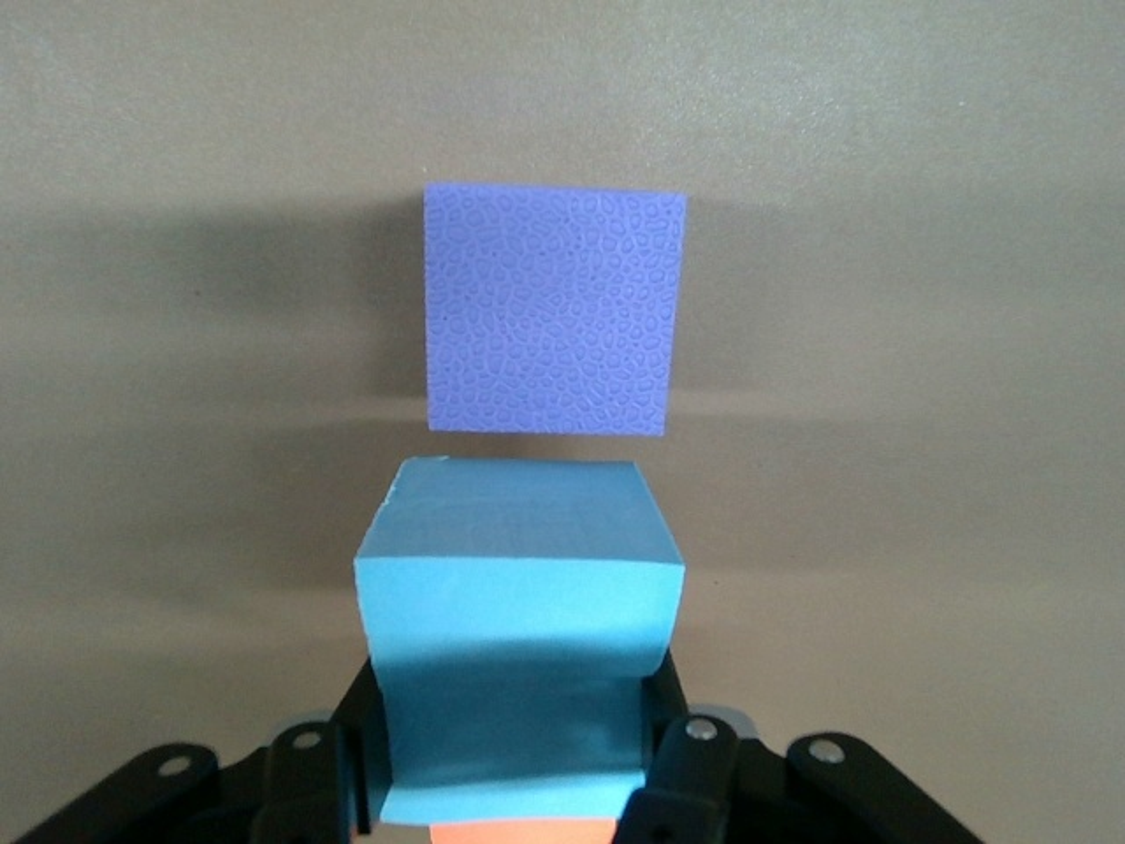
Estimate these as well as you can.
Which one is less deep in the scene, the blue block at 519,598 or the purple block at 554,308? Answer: the blue block
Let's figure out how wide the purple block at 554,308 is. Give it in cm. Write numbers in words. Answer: six centimetres
